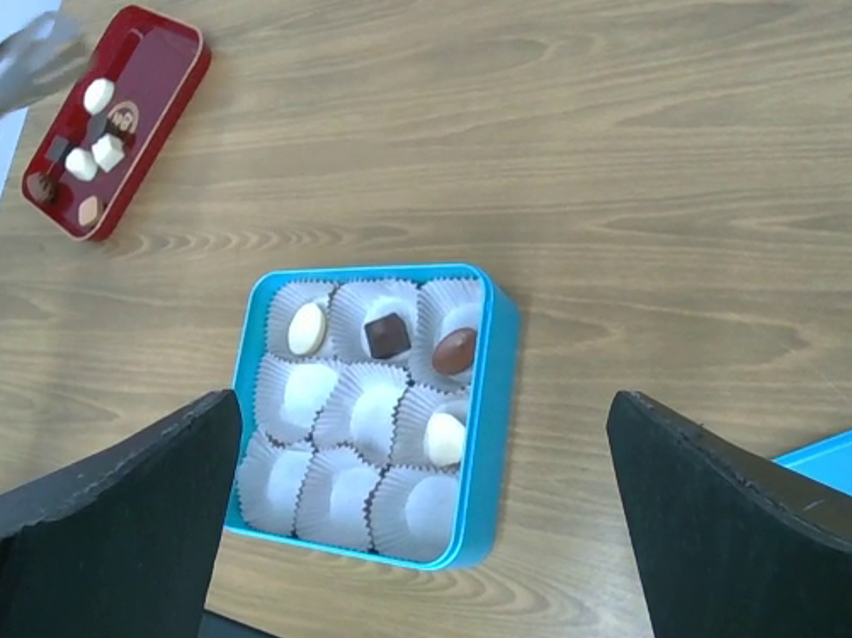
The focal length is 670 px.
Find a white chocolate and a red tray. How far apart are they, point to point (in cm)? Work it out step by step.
White chocolate: at (107, 150), depth: about 66.4 cm
Red tray: at (157, 56), depth: about 68.7 cm
Gap in the image plane: about 11.4 cm
Depth gap = 68.7 - 66.4 = 2.3 cm
Total distance = sqrt(gap in the image plane^2 + depth gap^2) = sqrt(11.4^2 + 2.3^2) = 11.6 cm
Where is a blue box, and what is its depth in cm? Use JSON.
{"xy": [500, 329], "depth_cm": 41.2}
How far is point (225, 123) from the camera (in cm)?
61.8
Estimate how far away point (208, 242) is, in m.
0.593
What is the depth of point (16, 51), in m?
0.458
